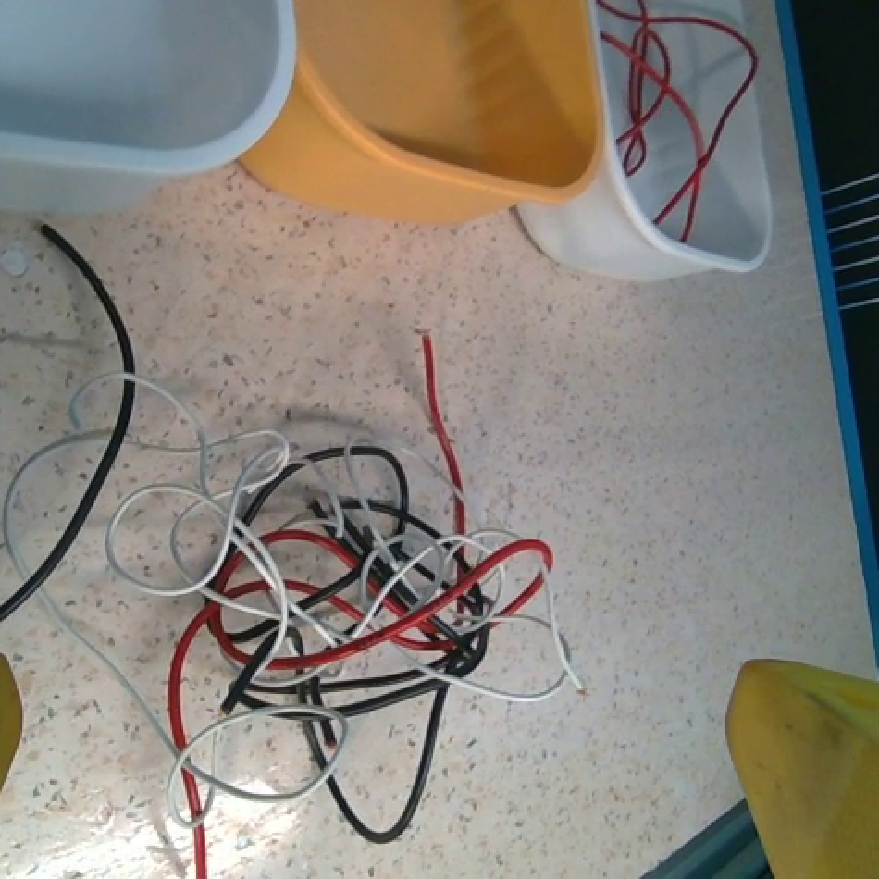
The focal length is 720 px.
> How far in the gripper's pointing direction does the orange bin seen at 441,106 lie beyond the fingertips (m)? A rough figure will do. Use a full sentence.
Along where the gripper points, the separation between its tips and the orange bin seen at 441,106 is 0.29 m.
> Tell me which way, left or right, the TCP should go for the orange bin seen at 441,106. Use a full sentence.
Aligning the TCP with the orange bin seen at 441,106 requires a shift to the right.
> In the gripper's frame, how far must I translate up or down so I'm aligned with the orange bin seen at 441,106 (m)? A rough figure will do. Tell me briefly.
It's 0.06 m up.
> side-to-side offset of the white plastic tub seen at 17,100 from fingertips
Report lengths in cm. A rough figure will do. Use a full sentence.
The left/right gap between the gripper fingers and the white plastic tub seen at 17,100 measures 11 cm to the left.
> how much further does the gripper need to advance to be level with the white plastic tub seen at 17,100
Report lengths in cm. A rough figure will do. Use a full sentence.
Looking down the gripper's axis, the fingertips are behind the white plastic tub seen at 17,100 by 16 cm.
